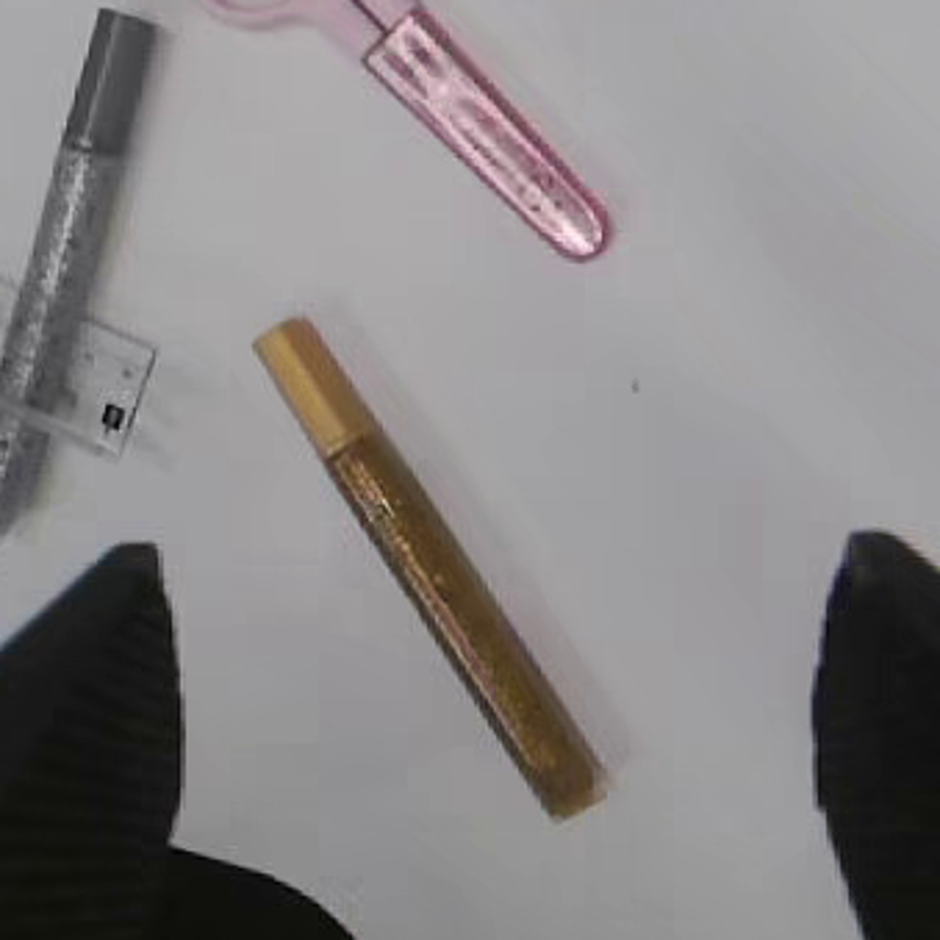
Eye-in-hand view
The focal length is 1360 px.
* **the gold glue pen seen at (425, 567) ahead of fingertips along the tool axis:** 15.3 cm.
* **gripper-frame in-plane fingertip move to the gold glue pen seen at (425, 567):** 1.2 cm to the left and 11.0 cm down.
